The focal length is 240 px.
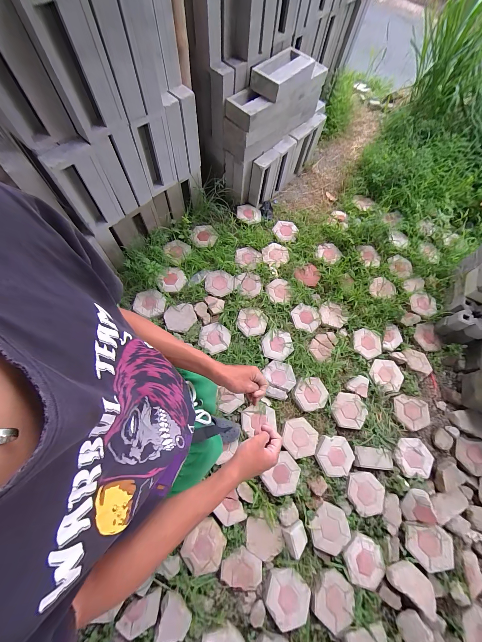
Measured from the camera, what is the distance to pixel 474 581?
114.5cm

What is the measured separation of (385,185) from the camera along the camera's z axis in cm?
191.9

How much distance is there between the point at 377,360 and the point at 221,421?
1.056 m

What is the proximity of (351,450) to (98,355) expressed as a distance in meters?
1.527

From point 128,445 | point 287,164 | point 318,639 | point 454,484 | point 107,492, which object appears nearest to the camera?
point 107,492

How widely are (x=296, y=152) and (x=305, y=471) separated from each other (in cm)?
217.3

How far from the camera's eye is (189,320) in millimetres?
1551

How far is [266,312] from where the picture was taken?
5.232 ft

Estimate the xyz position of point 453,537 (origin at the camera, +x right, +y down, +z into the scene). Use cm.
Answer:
(106.3, 108.1, 119.8)

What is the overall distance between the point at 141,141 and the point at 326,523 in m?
2.099

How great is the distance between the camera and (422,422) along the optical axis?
1366 mm

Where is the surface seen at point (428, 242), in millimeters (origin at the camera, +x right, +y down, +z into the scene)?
(1419, -592, 1819)

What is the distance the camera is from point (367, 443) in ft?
4.512

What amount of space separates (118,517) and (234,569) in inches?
52.61

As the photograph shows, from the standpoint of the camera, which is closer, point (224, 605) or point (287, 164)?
point (224, 605)

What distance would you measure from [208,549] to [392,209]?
256.4 centimetres

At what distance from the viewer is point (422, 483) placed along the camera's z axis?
4.248 feet

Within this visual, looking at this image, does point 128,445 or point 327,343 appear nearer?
point 128,445

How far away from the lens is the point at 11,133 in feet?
3.044

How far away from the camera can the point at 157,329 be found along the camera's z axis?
1.596 ft

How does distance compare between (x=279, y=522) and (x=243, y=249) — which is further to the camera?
(x=243, y=249)

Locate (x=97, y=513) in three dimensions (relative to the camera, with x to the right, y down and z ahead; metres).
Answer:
(-0.140, 0.188, 0.233)

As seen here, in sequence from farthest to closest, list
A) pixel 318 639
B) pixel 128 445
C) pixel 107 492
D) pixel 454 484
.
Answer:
pixel 454 484, pixel 318 639, pixel 128 445, pixel 107 492
